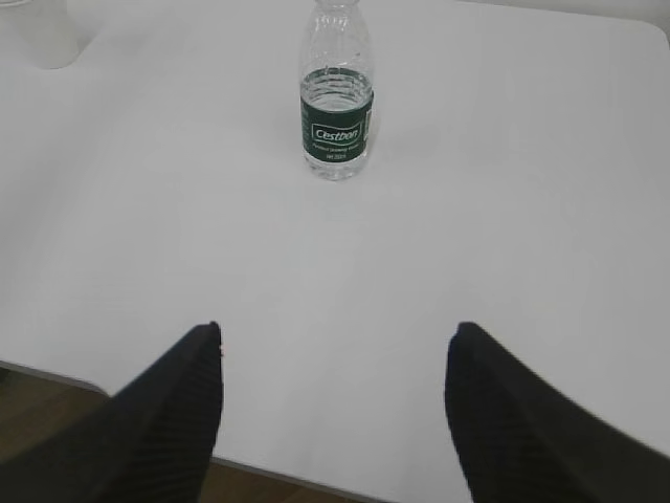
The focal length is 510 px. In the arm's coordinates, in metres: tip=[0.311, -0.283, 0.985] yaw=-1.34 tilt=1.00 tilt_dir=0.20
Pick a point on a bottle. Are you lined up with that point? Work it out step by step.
Bottle: pixel (336, 52)
Spot straight below the gripper: (308, 479)
Gap right in the image ≈ 0.014 m
Gap up in the image ≈ 0.275 m
Image right, in the arm's axes = (cos(yaw), sin(yaw)) = (cos(-1.34), sin(-1.34)) = (0.229, -0.973)
Image up, in the arm's axes = (-sin(yaw), cos(yaw)) = (0.973, 0.229)
Move = gap right × image right + gap up × image up = 0.014 × (0.229, -0.973) + 0.275 × (0.973, 0.229) = (0.271, 0.049) m
Goal = tip + move = (0.311, -0.283) + (0.271, 0.049) = (0.582, -0.234) m
Distance to move = √(0.271² + 0.049²) = 0.275 m
Lined up (within 0.02 m)? 0.275 ≥ 0.02, so no
